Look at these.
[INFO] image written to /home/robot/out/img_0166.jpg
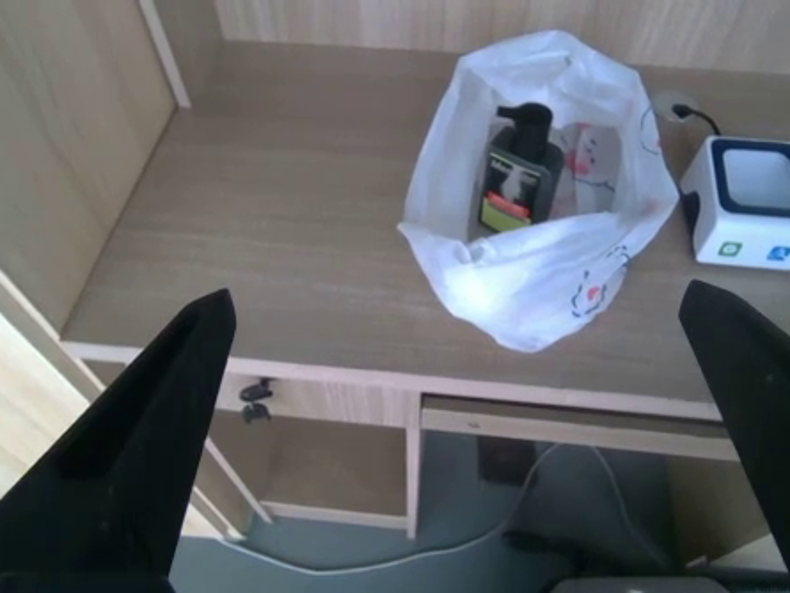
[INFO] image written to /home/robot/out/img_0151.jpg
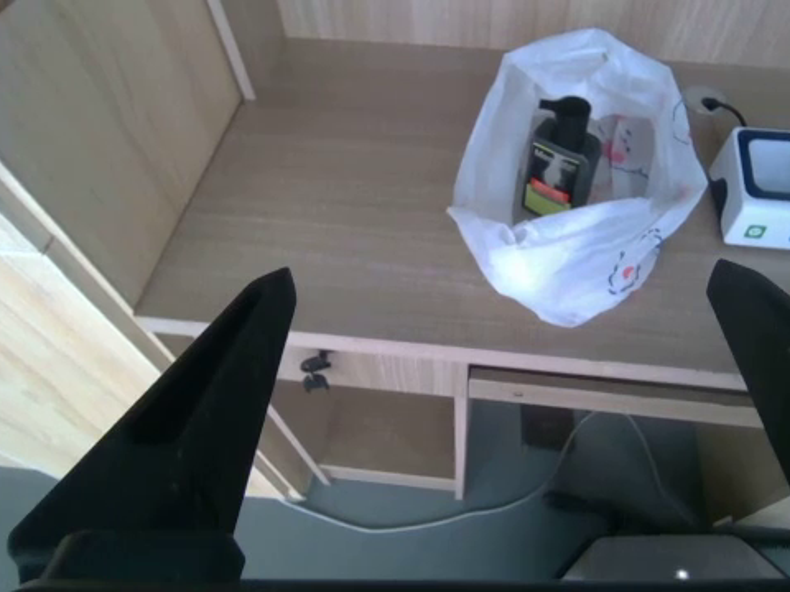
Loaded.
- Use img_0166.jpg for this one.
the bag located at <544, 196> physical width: 22.0cm
